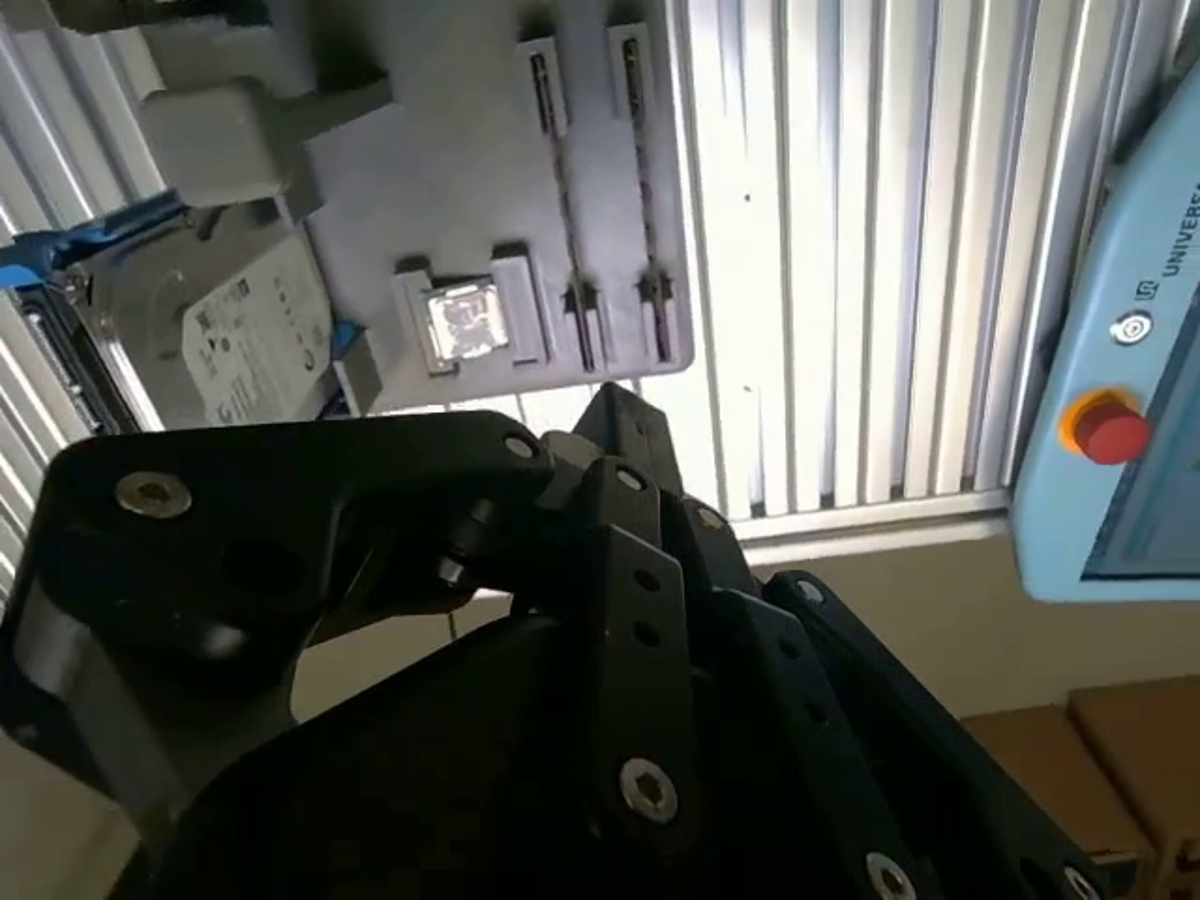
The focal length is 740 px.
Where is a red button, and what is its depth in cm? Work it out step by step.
Location: (1110, 432)
Endpoints: (1081, 414), (1140, 453)
Apparent size = √((1140 - 1081)² + (453 - 414)²) = 71 px
Real size ≈ 3.2 cm
Distance from the camera = focal length · real size / apparent size = 740 · 3.2 / 71 = 33.4 cm
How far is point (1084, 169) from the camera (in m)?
0.333
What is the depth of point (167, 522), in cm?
6.9
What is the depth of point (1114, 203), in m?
0.315
